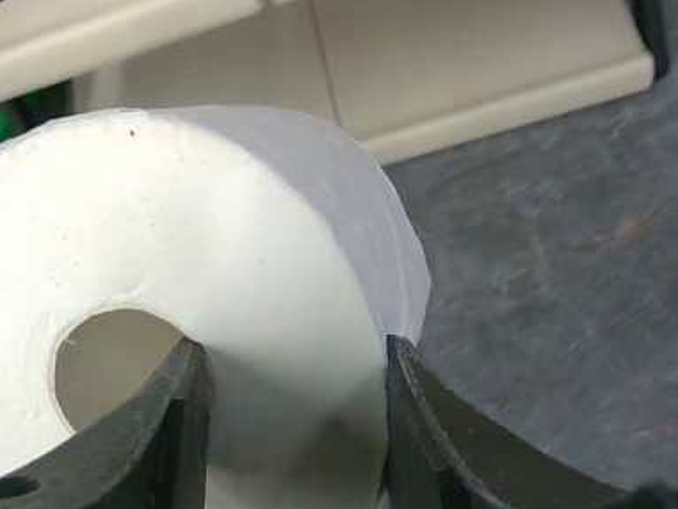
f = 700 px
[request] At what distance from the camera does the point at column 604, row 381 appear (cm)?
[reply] 46 centimetres.
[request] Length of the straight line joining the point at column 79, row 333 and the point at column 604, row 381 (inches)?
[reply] 16 inches.
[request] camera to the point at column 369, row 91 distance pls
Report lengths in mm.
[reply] 551 millimetres.
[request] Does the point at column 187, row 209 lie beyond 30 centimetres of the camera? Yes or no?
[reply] No.
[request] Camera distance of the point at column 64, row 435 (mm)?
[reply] 145 millimetres.
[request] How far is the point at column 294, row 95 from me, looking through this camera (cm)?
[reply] 57 centimetres.
